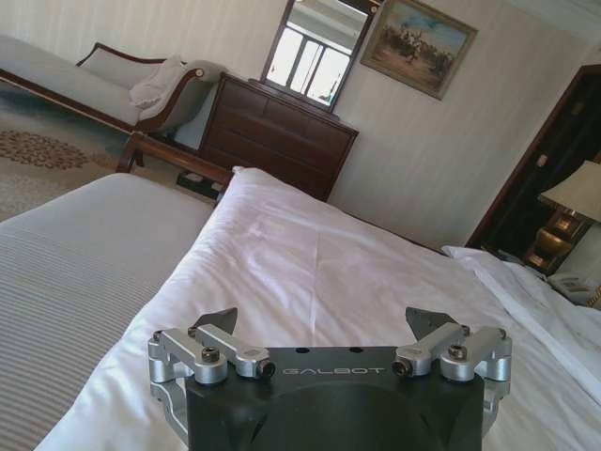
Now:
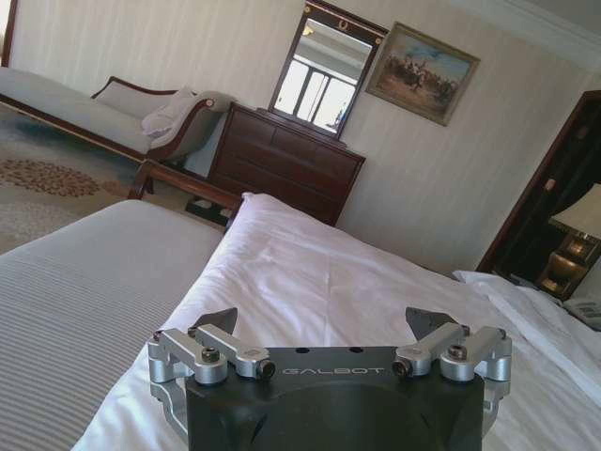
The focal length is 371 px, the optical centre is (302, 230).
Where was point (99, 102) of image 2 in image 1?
[84, 71]
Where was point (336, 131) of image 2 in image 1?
[329, 103]
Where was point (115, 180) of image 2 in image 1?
[104, 152]
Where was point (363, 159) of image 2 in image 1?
[356, 133]
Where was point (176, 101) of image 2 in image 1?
[164, 70]
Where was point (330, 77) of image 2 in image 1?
[324, 47]
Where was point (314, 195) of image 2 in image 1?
[306, 170]
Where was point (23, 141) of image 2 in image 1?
[5, 110]
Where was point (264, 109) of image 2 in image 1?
[256, 80]
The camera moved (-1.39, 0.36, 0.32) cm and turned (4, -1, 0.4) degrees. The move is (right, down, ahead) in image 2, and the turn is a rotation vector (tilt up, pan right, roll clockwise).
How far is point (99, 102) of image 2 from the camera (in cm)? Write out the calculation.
Same point in image 1: (84, 71)
Lens distortion: small
Corrected for the turn = (84, 71) rotated by (-4, 1, -0.4) degrees = (97, 104)
Disparity in x = 97 - 99 = -2 px, too small to triangulate
Depth ≈ 324.9 cm
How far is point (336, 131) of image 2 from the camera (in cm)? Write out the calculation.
Same point in image 1: (329, 103)
Lens distortion: small
Corrected for the turn = (329, 103) rotated by (-4, 1, -0.4) degrees = (334, 131)
Disparity in x = 334 - 336 = -2 px, too small to triangulate
Depth ≈ 336.0 cm
